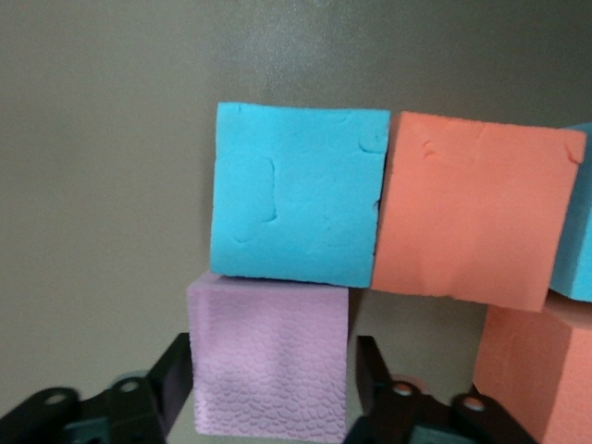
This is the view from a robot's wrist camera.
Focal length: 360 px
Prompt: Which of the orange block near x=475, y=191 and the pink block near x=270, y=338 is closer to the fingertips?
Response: the pink block

